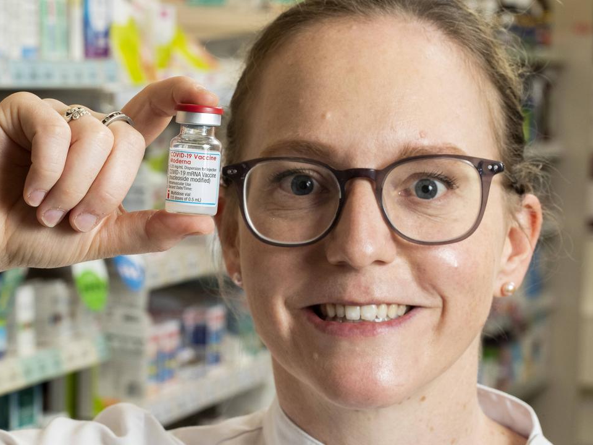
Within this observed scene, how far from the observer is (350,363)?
122 cm

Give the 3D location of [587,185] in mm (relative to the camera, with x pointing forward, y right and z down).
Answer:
(4936, 1619, -204)

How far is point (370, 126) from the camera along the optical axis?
1.23 m

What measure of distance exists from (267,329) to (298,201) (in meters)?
0.19

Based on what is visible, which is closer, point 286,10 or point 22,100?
point 22,100

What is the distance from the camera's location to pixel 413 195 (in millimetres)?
1256

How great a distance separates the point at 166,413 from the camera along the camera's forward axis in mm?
2760

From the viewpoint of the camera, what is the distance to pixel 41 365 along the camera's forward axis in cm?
235

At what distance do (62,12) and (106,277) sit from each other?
0.73m

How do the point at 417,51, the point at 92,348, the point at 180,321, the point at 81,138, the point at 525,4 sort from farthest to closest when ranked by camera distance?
the point at 525,4 > the point at 180,321 > the point at 92,348 > the point at 417,51 > the point at 81,138

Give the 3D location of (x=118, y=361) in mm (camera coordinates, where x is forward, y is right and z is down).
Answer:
(2693, -541, 422)

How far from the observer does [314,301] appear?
1227 millimetres

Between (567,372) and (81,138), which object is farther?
(567,372)

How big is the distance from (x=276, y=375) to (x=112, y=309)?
4.52ft

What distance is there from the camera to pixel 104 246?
1.17m

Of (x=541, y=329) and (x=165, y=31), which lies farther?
(x=541, y=329)

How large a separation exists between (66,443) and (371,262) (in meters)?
0.56

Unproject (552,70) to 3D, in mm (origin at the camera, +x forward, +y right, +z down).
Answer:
(4957, 1430, -851)

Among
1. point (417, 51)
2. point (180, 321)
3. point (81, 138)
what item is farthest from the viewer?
point (180, 321)

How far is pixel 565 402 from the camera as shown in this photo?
5.17 metres

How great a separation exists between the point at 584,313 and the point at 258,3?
2.90 metres

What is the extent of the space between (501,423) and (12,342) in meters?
1.35

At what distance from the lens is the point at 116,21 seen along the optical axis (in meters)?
2.54
